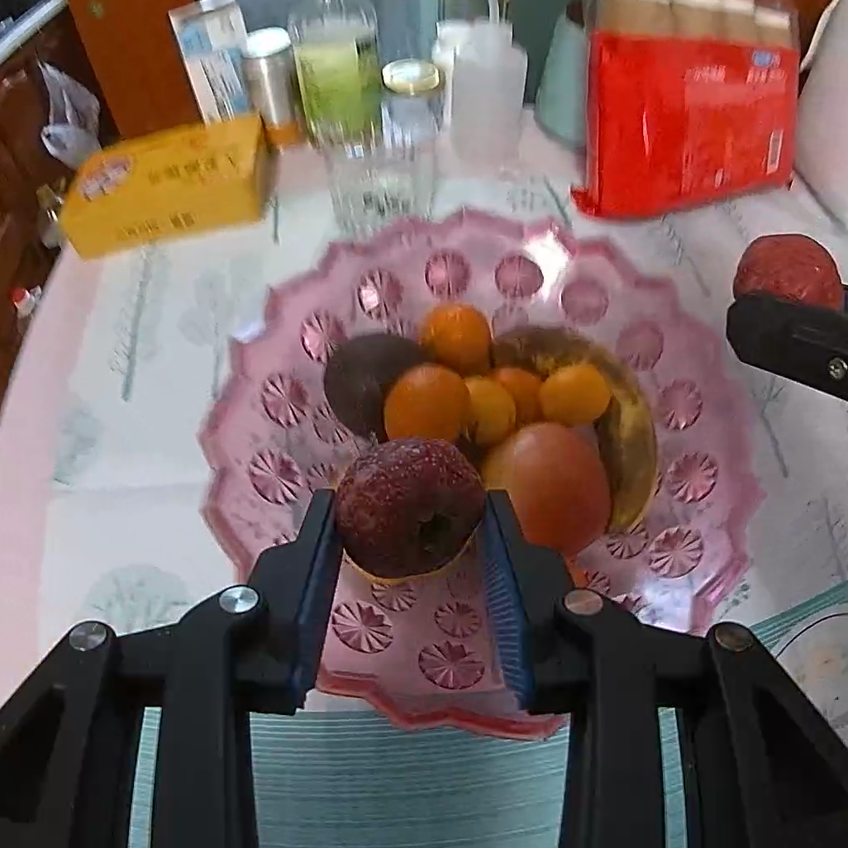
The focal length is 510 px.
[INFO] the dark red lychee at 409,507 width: 3.3 cm
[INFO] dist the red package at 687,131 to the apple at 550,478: 30.4 cm
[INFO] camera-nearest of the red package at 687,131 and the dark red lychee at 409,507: the dark red lychee
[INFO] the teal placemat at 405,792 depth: 19.8 cm
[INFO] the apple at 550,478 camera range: 21.5 cm
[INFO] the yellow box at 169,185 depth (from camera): 35.6 cm
